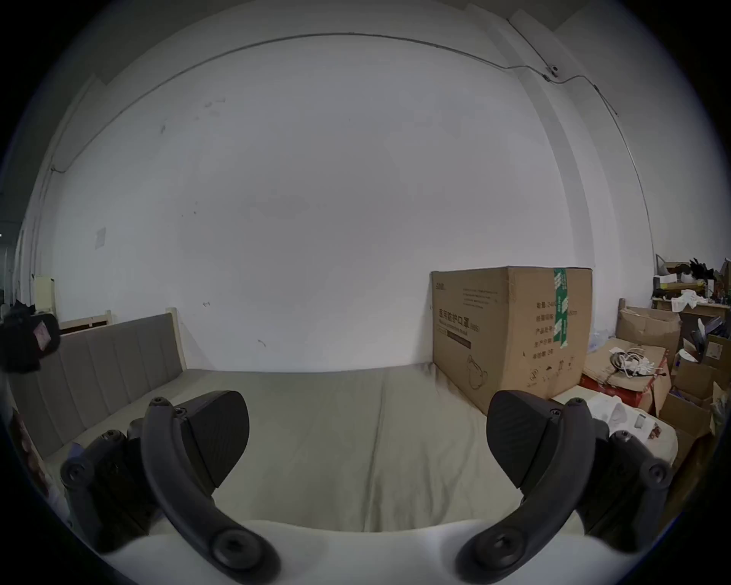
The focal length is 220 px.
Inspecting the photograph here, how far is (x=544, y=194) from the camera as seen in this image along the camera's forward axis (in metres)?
1.171

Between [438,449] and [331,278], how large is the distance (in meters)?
0.867

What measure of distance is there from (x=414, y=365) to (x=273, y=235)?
100.9 centimetres

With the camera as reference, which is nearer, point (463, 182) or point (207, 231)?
point (207, 231)

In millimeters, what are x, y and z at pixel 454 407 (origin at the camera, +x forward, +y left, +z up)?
(669, -320, -413)

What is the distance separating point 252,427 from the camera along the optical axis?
564 mm

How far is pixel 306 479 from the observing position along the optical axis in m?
0.379

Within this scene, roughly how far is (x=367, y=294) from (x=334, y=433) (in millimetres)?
682

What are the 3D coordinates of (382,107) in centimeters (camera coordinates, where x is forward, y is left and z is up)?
(103.0, -10.9, 116.4)

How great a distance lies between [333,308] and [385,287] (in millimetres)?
283

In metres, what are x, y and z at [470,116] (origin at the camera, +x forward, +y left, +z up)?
(1.069, -0.740, 1.245)

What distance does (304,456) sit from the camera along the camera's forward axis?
0.462 metres

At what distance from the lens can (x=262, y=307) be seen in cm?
104.4

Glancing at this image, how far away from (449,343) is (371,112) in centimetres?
138.5

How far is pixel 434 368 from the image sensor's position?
1.037 metres

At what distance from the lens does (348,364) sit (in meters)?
1.101

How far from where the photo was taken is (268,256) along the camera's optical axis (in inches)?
40.68

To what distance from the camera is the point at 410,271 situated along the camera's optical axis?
1113 mm

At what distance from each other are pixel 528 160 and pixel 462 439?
1844 millimetres
